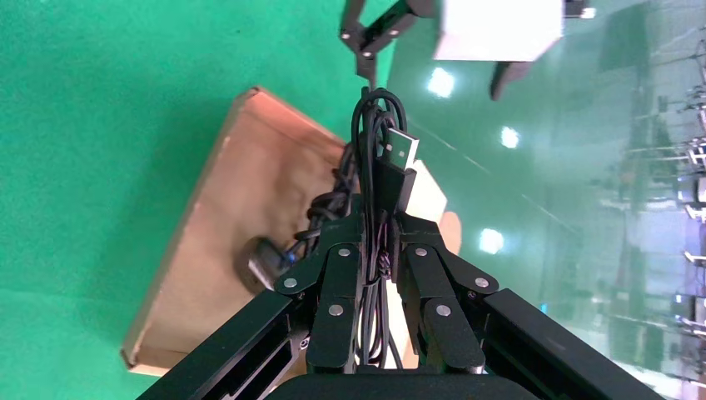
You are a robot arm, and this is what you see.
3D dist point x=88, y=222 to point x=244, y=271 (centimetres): 12.8
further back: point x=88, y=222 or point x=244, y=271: point x=244, y=271
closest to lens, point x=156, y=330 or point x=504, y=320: point x=504, y=320
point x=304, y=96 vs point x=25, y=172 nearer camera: point x=25, y=172
